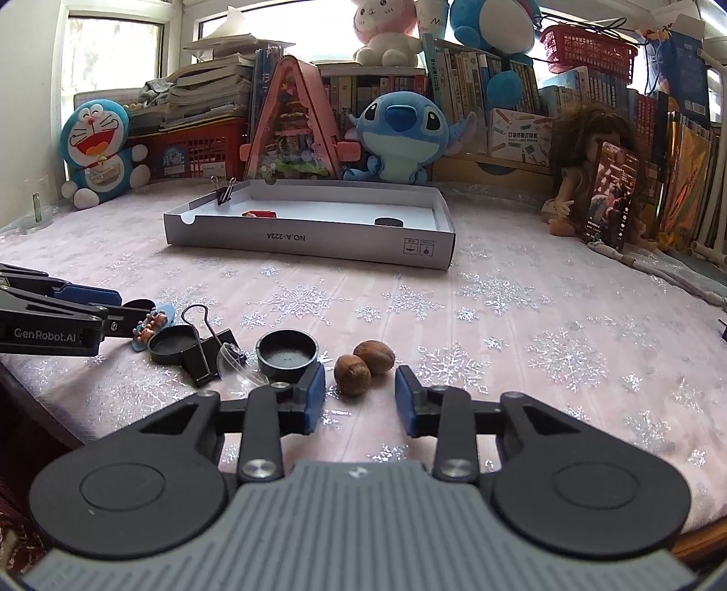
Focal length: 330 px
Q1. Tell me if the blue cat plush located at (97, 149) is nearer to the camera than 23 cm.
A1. No.

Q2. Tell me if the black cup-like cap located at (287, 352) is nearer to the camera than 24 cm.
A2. Yes.

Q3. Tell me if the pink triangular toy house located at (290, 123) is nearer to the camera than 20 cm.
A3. No.

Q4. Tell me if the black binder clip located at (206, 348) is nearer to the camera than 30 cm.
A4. Yes.

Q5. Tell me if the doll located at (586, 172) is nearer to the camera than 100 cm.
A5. Yes.

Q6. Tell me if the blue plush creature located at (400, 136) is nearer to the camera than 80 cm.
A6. Yes.

